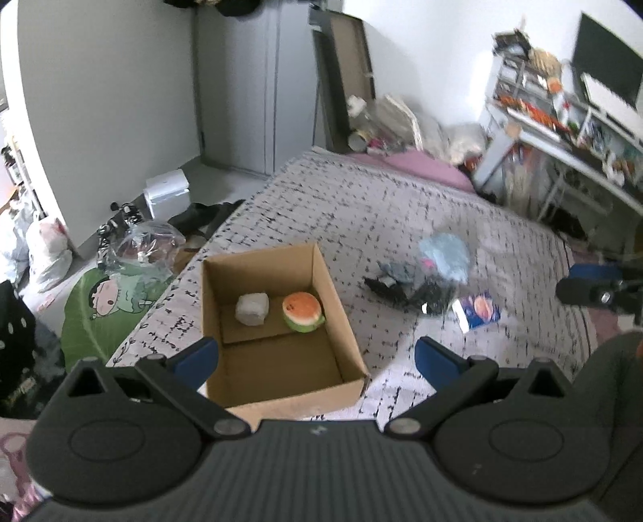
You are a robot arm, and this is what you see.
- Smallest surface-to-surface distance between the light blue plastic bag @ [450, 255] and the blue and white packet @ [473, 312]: 0.03m
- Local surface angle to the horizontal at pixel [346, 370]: 88°
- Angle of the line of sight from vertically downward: 45°
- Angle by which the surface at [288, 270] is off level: 84°
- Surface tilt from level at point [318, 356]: 2°
